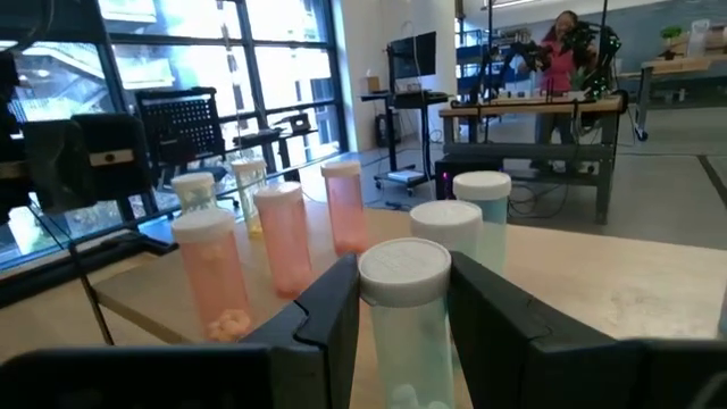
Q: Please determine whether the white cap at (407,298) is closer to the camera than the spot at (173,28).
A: Yes.
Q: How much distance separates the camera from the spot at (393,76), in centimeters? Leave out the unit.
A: 331.5
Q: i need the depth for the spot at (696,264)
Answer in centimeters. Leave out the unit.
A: 19.9
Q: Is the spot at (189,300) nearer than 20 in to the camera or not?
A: Yes.
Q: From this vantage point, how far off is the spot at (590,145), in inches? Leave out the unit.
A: 98.9
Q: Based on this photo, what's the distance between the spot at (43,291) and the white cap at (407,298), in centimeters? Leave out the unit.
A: 70.6
